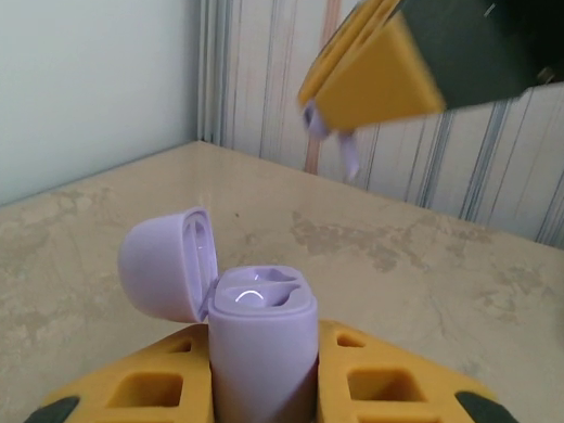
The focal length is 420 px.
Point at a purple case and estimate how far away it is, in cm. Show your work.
Location: (259, 308)
Opposite edges: (165, 217), (310, 420)
Span in pixels = sqrt((310 - 165)^2 + (420 - 217)^2) = 249 px
True span: about 4.5 cm
Distance from the camera = focal length * true span / span in pixels = 420 * 4.5 / 249 = 7.6 cm
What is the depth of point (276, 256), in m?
0.520
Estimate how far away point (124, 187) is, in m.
0.661
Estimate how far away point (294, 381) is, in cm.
7.2
